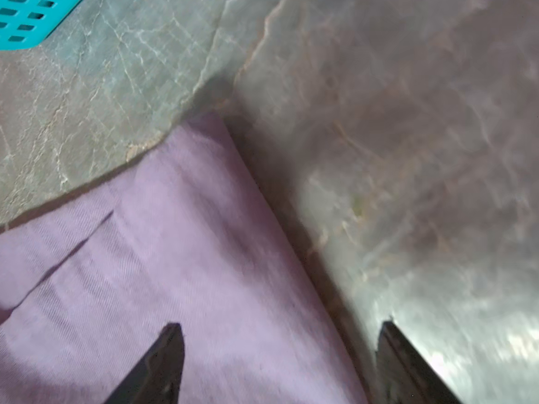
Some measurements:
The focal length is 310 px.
tool tip to the cloth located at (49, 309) along axis: 6.8 centimeters
hand lateral shift for the cloth: 13.8 centimeters to the left
